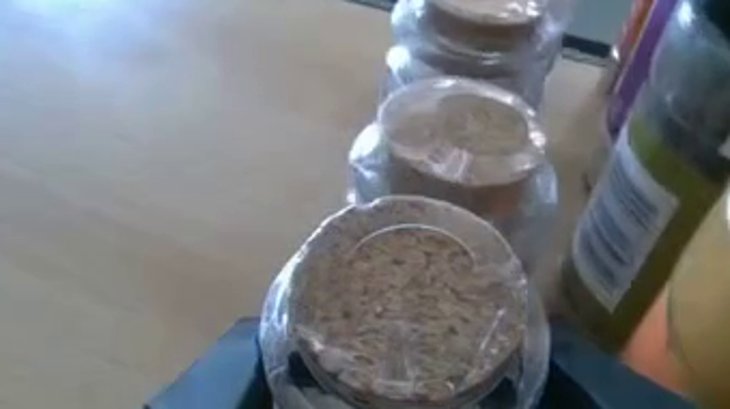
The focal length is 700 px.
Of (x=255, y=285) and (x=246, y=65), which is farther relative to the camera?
(x=246, y=65)

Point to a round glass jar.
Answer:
[405, 369]

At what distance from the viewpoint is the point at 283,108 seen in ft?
0.72

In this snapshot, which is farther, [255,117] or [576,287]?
[255,117]

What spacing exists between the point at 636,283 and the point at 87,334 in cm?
12.0

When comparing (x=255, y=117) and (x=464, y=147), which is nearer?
(x=464, y=147)

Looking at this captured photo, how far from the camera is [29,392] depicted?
0.15 m

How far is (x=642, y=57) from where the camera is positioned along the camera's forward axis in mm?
182

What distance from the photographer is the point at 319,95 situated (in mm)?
226

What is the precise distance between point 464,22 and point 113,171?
10.5 cm

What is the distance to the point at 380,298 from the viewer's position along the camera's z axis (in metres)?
0.09

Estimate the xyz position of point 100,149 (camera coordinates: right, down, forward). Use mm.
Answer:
(-78, -16, 200)

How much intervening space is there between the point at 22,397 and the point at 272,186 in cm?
8.4

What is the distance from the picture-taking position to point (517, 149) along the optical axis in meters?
0.12

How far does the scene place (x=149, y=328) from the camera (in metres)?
0.16

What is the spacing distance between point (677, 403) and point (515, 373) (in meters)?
0.02

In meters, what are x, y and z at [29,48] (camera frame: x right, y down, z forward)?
(-0.114, -0.053, 0.231)

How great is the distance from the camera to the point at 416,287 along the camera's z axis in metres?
0.09
